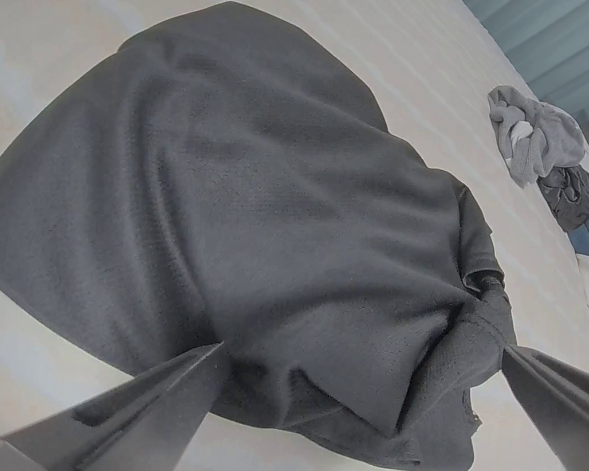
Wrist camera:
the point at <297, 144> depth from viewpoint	15.6 cm.
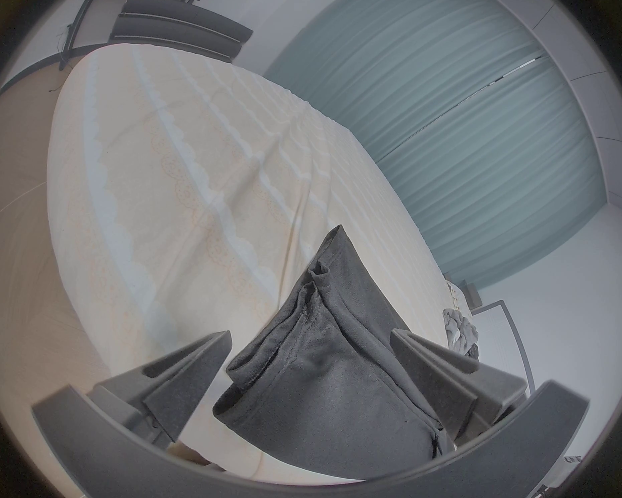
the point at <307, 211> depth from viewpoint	21.4 cm.
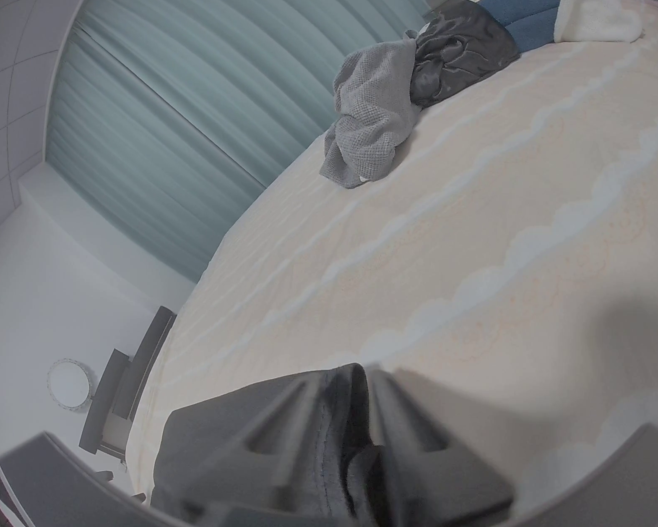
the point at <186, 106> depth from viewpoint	113.6 cm.
